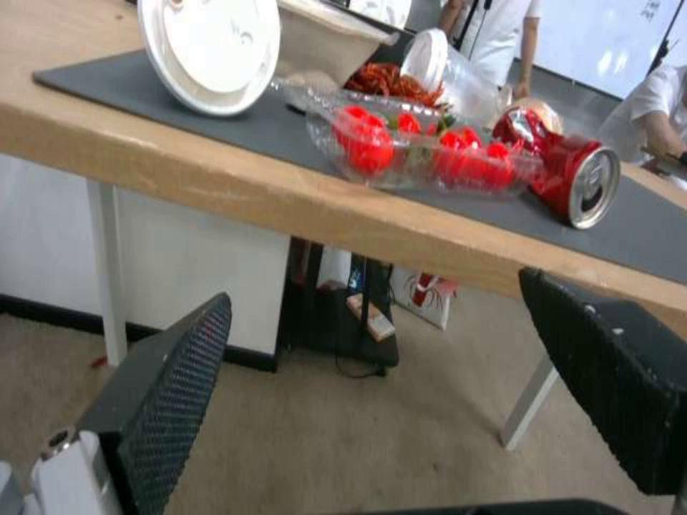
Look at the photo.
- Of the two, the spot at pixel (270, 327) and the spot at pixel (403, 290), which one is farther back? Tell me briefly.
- Looks like the spot at pixel (403, 290).
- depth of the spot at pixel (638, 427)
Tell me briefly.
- Its depth is about 2.8 inches.
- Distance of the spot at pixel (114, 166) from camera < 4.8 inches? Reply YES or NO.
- NO
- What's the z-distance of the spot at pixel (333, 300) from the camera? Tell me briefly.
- Estimated at 50.6 inches.
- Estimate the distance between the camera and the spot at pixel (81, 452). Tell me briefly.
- The camera is 2.4 inches from the spot at pixel (81, 452).
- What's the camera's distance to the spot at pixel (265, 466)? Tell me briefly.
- 33.9 inches, roughly.
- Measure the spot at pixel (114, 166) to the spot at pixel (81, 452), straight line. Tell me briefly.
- It's about 6.1 inches.
